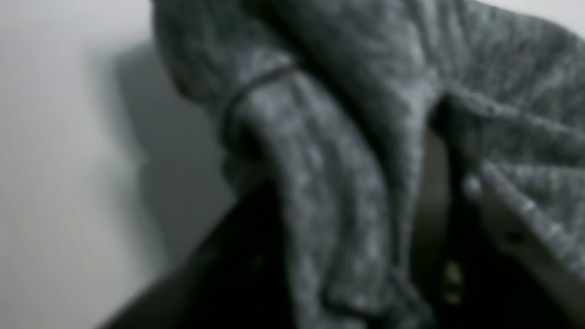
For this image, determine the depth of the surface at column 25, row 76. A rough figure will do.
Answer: 126 millimeters
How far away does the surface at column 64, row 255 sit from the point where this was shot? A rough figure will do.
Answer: 126 millimeters
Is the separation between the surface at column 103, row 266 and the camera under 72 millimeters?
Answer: No
